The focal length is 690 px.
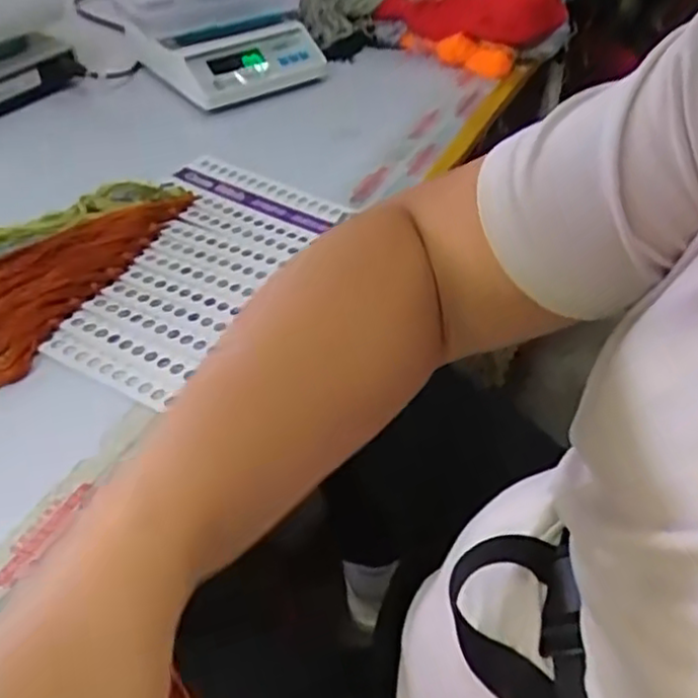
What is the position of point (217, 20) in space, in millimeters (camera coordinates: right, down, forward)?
(-168, -418, 863)

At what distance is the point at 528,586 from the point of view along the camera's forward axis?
1.199 ft

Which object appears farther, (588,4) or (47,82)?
(588,4)

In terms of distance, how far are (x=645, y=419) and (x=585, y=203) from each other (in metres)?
0.088

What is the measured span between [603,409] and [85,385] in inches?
14.93

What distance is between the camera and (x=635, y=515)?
27.6 cm

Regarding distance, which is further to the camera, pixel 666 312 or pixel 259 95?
pixel 259 95

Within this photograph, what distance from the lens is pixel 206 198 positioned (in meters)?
0.706

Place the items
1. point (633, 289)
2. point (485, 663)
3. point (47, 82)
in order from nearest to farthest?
point (633, 289) < point (485, 663) < point (47, 82)

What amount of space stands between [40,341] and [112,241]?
0.125m

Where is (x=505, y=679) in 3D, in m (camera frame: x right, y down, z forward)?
(0.073, 0.155, 0.333)

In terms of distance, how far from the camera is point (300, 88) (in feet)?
2.982

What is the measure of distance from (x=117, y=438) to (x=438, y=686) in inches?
10.36

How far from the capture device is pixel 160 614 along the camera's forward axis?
20.5cm

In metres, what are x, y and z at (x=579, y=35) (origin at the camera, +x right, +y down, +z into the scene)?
(0.345, -0.469, 1.034)

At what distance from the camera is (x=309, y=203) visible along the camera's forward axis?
713mm

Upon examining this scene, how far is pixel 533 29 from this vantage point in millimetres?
941

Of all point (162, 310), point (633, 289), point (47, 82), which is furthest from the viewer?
point (47, 82)

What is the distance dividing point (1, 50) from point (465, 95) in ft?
1.950

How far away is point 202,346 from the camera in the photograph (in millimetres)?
560

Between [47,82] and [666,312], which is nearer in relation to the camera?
[666,312]

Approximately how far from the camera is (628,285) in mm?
297

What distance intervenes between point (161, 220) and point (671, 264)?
0.502m
